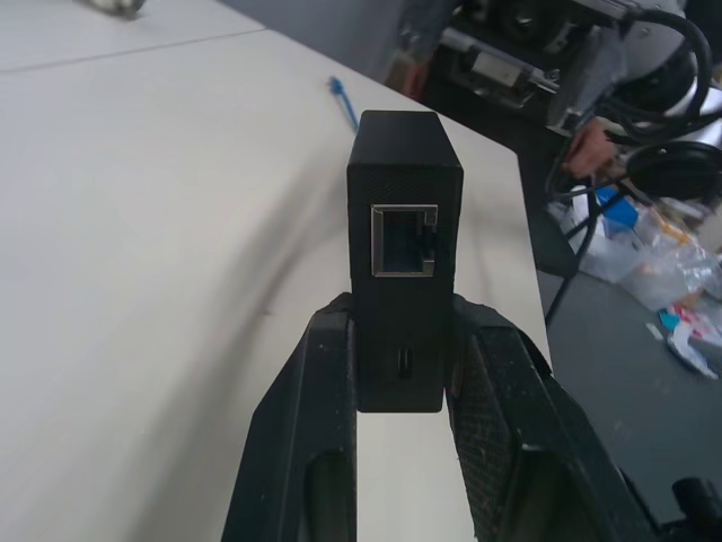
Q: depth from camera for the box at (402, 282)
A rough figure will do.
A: 0.08 metres
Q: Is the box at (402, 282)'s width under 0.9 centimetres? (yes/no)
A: No
